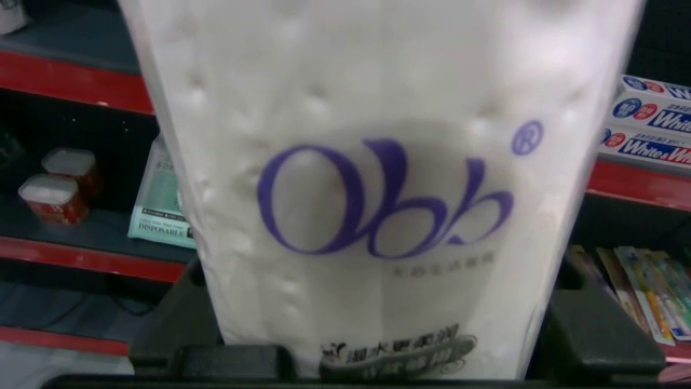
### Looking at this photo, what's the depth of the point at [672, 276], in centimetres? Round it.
approx. 83 cm

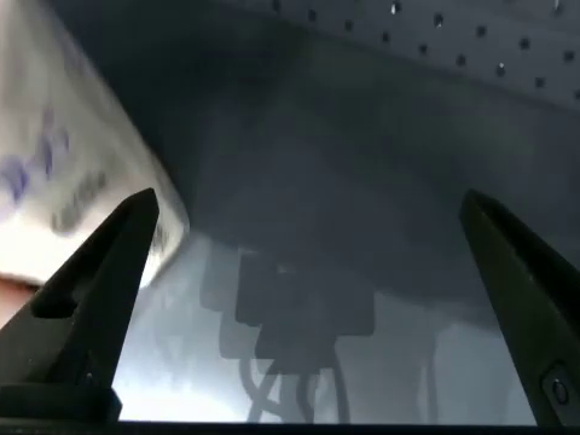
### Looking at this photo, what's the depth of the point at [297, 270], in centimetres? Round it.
approx. 22 cm

